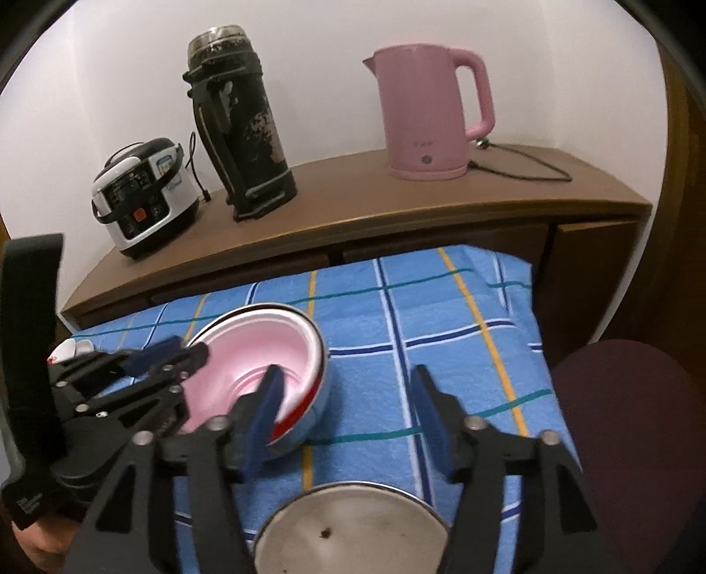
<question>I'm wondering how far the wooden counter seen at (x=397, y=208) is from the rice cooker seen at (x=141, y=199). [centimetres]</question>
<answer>roughly 42.9 centimetres</answer>
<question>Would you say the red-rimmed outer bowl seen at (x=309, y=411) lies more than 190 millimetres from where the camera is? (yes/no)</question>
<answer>no</answer>
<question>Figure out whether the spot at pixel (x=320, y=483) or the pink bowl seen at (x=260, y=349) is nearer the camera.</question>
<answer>the spot at pixel (x=320, y=483)</answer>
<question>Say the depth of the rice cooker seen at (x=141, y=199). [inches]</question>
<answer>roughly 13.9 inches</answer>
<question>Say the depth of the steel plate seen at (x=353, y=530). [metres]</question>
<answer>roughly 0.128 metres</answer>
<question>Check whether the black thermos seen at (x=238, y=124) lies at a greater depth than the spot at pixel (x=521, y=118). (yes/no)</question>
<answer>no</answer>
